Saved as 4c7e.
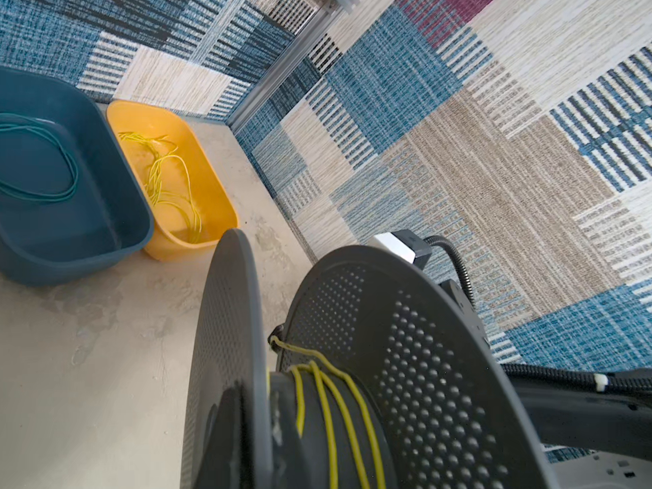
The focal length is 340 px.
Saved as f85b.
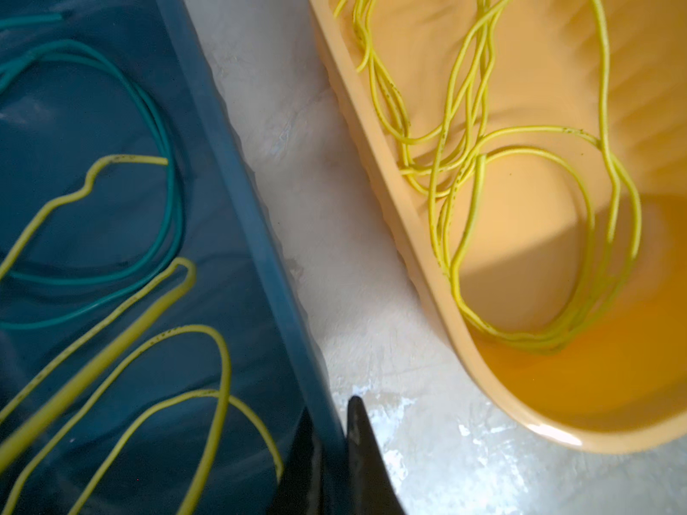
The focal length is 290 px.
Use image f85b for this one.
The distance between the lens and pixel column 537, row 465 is 0.153 m.
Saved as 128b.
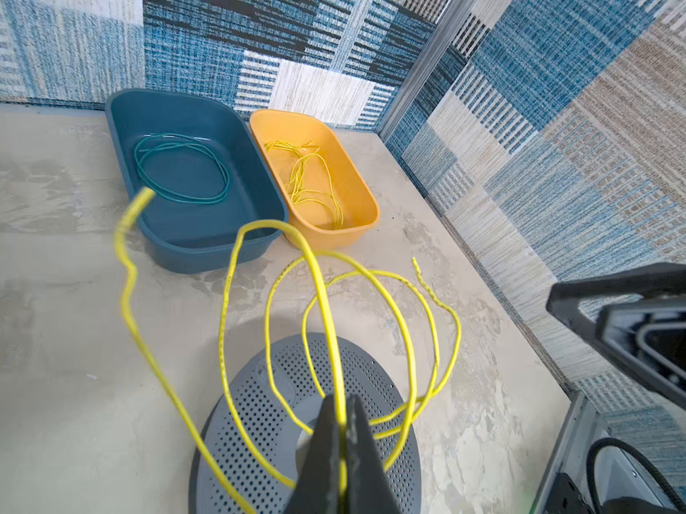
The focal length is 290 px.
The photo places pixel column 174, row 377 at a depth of 0.287 m.
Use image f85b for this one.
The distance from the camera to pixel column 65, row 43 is 0.147 m.
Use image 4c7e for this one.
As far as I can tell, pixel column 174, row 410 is 0.373 m from the camera.
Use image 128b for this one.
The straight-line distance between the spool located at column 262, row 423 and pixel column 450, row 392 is 0.304 m.
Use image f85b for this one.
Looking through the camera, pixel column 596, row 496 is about 0.152 m away.
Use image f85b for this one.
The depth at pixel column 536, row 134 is 0.167 m.
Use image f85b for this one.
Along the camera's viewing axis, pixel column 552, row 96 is 0.169 m out.
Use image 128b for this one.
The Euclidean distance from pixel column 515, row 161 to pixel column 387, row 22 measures 0.371 m.
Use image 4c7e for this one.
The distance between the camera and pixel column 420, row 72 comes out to 0.695 m.
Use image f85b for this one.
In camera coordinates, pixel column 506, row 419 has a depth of 0.154 m.
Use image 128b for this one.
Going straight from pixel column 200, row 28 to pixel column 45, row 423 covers 0.477 m.
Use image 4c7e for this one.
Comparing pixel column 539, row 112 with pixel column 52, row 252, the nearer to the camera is pixel column 52, row 252.
